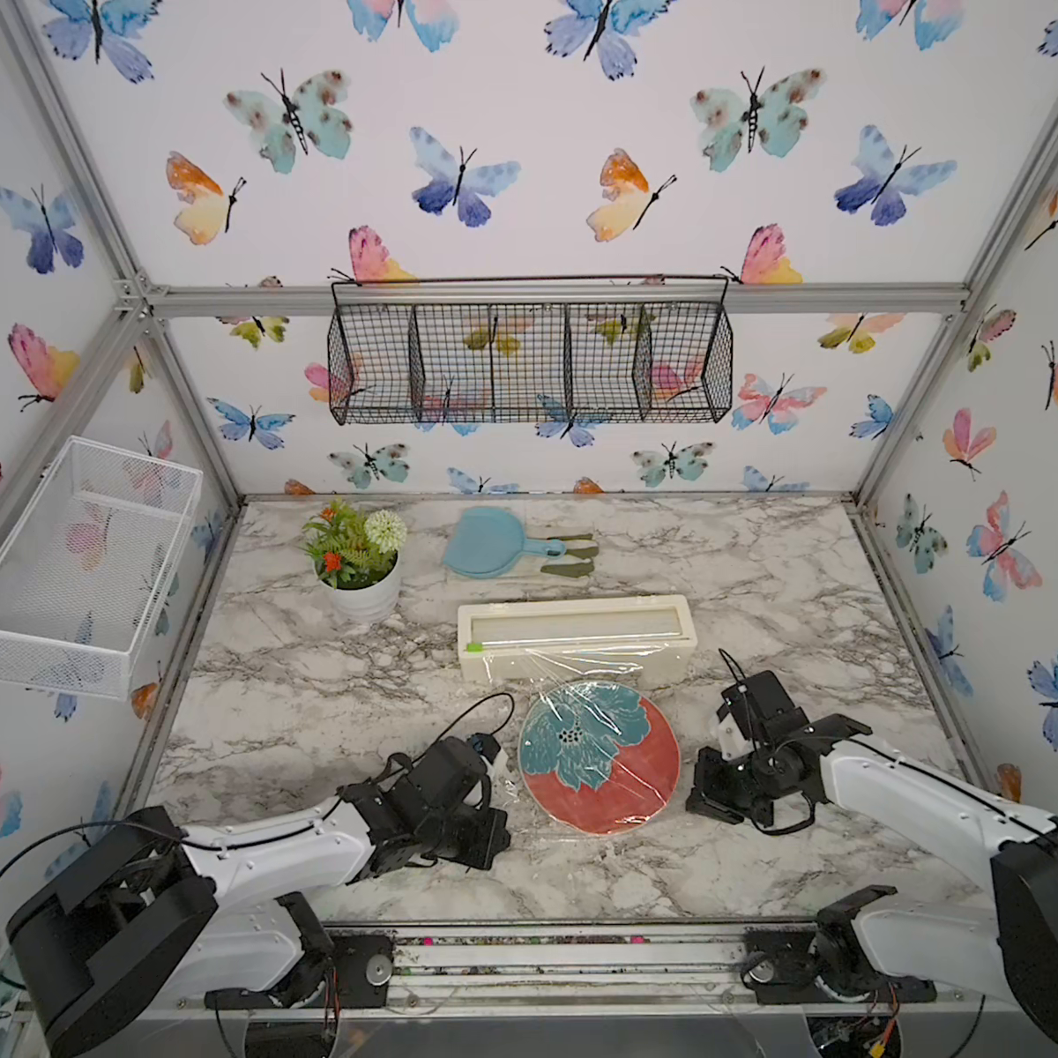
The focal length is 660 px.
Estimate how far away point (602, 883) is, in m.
0.819
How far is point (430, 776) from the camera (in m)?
0.678
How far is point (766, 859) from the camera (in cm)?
83.5
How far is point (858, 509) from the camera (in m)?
1.256
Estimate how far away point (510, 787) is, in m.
0.891
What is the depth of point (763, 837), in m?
0.853
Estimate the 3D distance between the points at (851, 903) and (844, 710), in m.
0.353
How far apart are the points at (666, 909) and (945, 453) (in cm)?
80.3
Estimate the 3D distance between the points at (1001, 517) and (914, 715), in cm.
30.2
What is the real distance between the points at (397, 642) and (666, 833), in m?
0.477
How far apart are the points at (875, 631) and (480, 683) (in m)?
0.629
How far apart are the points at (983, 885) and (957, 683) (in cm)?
64.6
